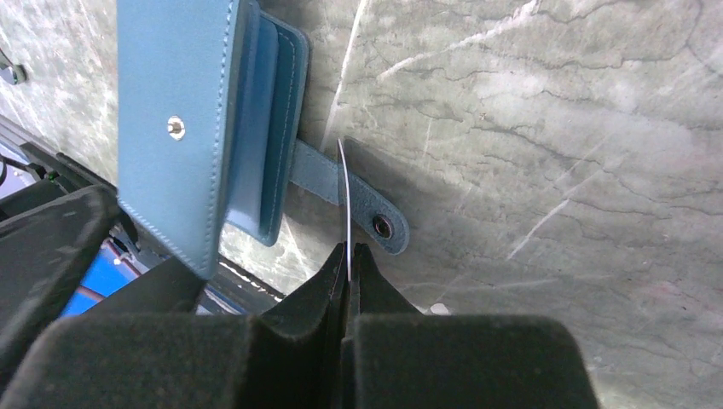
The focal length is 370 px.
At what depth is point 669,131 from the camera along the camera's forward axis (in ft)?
0.26

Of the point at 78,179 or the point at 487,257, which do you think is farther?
the point at 78,179

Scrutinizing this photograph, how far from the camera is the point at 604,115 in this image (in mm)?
83

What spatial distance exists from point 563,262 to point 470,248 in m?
0.03

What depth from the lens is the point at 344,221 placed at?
164 mm

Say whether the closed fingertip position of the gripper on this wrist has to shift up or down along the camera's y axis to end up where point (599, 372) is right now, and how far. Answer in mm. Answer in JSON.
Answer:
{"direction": "down", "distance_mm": 41}

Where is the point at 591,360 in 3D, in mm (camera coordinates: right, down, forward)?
(78, 55, 128)

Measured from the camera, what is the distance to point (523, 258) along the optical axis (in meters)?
0.12

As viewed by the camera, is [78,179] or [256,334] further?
[78,179]

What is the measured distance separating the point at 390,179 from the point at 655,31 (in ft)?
0.27

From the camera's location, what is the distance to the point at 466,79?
0.10 metres

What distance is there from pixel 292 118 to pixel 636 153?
102 millimetres

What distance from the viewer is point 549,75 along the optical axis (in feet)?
0.28

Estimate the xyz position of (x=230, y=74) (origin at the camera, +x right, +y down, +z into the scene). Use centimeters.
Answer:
(-4.1, -3.8, 10.9)

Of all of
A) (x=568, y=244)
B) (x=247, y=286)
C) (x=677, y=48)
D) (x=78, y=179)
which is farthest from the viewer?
(x=78, y=179)

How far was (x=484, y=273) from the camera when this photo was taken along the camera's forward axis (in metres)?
0.13

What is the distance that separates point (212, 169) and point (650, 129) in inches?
4.77

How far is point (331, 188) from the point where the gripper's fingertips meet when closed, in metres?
0.03

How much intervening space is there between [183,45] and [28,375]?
10.9 centimetres

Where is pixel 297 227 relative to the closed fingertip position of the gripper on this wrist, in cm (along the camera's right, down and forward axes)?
(-3.1, -0.6, 4.1)

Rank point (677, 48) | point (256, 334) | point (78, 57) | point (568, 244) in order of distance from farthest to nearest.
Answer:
point (78, 57) → point (568, 244) → point (677, 48) → point (256, 334)

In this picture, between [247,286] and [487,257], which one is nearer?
[487,257]

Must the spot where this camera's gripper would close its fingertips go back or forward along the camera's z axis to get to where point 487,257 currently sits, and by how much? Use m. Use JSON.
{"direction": "back", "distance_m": 0.021}

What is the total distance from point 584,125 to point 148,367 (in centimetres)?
9.4

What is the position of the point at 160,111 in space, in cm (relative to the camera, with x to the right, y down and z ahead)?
(-7.4, -3.3, 13.1)

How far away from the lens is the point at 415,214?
13.6 centimetres

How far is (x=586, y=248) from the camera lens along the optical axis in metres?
0.10
